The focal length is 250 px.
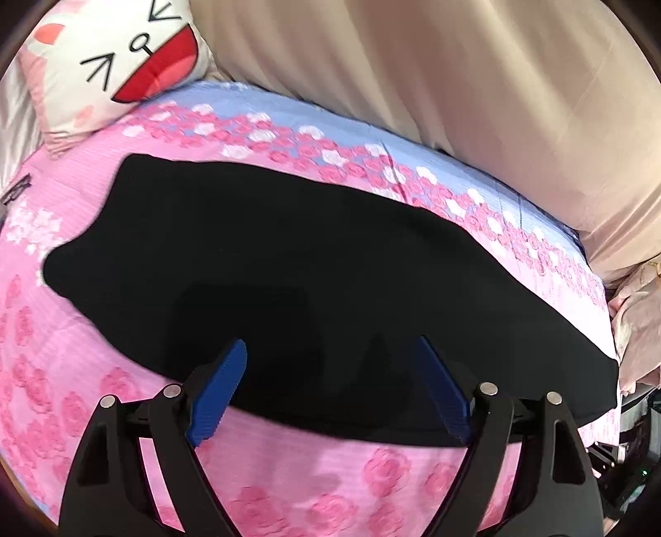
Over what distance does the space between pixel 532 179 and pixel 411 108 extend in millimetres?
267

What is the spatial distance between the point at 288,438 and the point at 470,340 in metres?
0.182

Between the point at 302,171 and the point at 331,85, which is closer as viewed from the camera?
the point at 302,171

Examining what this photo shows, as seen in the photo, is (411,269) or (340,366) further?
(411,269)

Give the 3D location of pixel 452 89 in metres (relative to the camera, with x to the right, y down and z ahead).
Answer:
(0.183, -0.265, 0.270)

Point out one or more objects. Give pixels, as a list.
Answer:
- white cartoon-face pillow [124, 58]
- pink rose-patterned bed cover [62, 351]

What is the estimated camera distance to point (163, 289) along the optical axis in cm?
15.7

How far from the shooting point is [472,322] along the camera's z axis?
21.9cm

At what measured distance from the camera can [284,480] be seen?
0.121 meters

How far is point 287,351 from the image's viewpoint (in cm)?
16.4

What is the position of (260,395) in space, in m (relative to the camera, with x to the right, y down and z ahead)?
(-0.044, 0.080, 0.145)

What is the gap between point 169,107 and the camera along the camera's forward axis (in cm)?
31.5

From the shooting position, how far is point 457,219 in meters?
0.324

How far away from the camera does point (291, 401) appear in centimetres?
14.8

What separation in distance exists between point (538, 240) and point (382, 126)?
1.285 feet

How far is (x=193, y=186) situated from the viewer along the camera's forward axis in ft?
0.691

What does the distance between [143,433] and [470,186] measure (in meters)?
0.512

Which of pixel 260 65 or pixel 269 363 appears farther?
pixel 260 65
